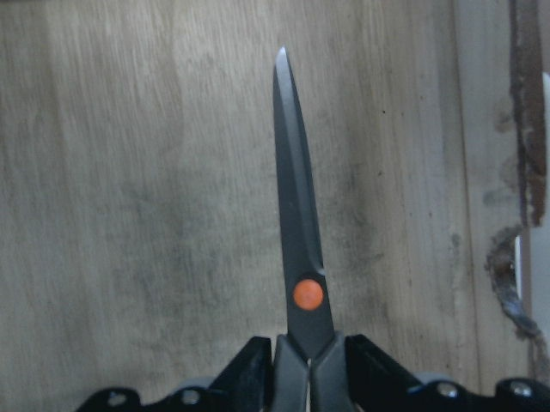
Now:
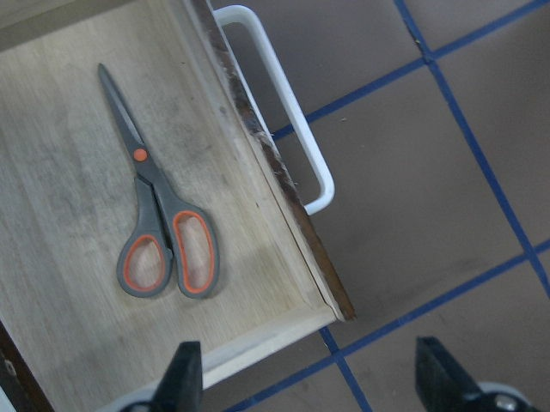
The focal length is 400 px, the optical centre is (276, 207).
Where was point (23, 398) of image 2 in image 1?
out of view
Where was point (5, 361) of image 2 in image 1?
out of view
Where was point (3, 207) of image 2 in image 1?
[32, 269]
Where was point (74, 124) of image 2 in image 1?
[189, 162]
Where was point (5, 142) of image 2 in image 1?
[65, 161]
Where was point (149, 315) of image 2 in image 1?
out of view
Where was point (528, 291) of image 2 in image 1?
out of view
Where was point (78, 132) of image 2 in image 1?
[192, 178]
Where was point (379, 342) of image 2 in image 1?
out of view
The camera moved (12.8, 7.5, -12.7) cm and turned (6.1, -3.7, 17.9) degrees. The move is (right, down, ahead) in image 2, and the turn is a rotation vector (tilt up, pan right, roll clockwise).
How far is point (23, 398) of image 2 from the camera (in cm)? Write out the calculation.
In image 1: out of view, so can't triangulate
Depth ≈ 22.3 cm
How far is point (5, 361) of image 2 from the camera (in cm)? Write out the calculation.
In image 1: out of view, so can't triangulate
Depth ≈ 22.2 cm
